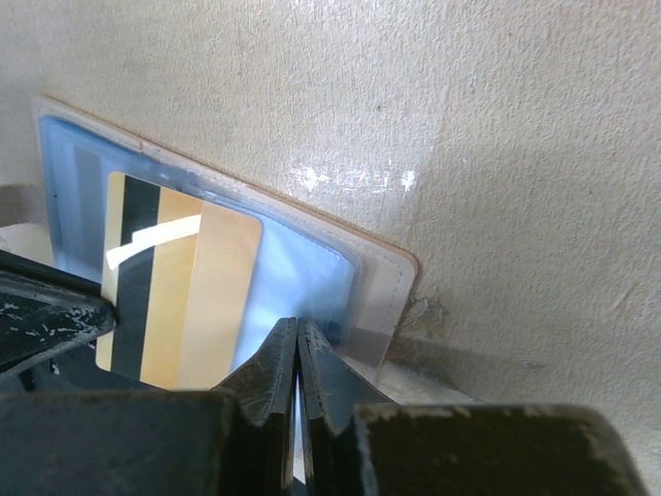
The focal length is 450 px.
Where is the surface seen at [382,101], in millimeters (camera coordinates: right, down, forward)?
(13, -35, 110)

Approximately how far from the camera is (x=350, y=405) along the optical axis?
7.6 cm

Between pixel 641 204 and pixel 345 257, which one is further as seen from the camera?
pixel 345 257

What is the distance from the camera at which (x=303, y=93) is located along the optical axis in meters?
0.119

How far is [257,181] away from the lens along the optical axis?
0.452ft

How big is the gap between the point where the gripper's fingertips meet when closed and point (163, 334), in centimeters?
5.8

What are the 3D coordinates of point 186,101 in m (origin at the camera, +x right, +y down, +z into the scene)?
(-0.045, -0.045, 0.137)

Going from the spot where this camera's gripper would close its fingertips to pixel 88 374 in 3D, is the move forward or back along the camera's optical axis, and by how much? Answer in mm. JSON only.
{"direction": "forward", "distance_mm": 103}

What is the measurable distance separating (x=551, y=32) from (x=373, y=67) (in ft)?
0.123

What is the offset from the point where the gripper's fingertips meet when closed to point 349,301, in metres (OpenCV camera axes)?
(0.016, -0.012, -0.009)

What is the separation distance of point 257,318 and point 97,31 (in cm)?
10.9

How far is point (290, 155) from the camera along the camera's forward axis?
0.421ft

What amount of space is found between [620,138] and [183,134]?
4.66 inches

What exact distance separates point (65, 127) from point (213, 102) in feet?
0.238

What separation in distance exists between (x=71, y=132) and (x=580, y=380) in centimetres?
18.5

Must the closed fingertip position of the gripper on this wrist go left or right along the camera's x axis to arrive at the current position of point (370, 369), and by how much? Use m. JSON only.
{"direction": "right", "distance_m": 0.023}

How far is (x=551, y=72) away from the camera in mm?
92

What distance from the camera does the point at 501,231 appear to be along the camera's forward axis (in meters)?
0.111

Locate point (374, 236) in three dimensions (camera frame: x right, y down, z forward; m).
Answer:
(0.012, -0.003, 0.127)

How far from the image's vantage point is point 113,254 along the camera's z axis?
0.536ft

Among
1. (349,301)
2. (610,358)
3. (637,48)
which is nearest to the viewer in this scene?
(637,48)

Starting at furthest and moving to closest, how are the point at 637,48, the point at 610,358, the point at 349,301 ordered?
the point at 349,301
the point at 610,358
the point at 637,48

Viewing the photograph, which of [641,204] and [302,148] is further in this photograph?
[302,148]

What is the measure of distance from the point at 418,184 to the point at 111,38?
10.9 cm

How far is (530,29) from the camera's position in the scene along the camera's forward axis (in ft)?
0.298

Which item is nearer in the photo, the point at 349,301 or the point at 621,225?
the point at 621,225

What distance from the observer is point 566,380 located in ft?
0.392
